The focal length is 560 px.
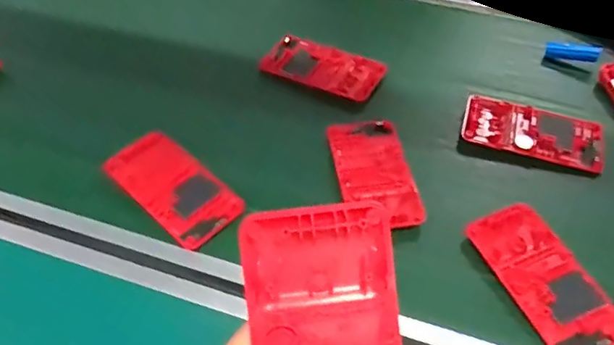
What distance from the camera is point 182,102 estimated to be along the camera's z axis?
3.070 feet

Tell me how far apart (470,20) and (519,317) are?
59.3 cm

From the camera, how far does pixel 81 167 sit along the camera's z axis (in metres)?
0.79

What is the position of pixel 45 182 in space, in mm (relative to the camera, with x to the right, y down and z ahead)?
(-350, 13, 742)

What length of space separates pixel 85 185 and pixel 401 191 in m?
0.52

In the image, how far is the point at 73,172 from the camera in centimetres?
77.8

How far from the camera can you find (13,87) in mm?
636

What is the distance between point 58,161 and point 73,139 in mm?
36

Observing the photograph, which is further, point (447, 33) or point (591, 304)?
point (447, 33)

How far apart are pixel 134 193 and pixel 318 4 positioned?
0.73m

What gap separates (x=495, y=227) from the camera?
1.427ft

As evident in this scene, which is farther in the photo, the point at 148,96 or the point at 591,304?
the point at 148,96

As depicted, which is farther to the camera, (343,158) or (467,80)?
(467,80)

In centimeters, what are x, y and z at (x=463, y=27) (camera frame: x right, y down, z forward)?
(24.6, -22.9, 87.6)

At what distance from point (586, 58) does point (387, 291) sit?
1.492ft

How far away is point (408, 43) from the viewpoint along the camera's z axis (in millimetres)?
913

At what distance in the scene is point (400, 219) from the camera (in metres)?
0.43

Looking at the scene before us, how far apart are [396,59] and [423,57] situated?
0.147 feet

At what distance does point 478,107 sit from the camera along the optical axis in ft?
1.72

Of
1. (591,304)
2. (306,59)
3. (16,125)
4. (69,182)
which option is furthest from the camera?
(69,182)

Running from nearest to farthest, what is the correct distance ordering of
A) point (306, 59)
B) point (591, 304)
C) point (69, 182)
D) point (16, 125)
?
point (591, 304)
point (306, 59)
point (16, 125)
point (69, 182)

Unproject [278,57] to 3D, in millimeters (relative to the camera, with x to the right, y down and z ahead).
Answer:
(-30, -121, 584)

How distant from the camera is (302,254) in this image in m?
0.23
